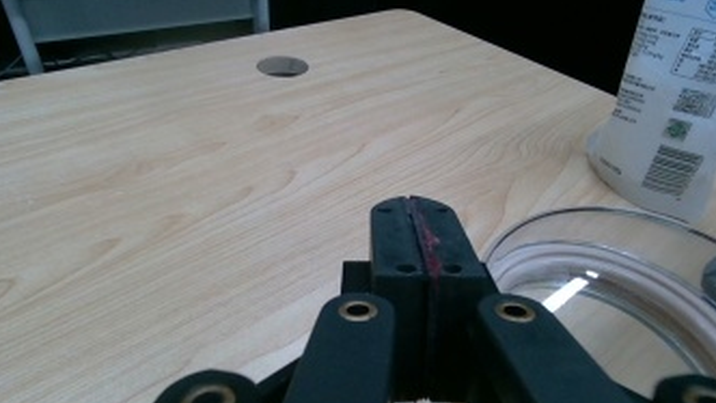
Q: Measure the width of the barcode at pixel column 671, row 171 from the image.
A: 2.4 centimetres
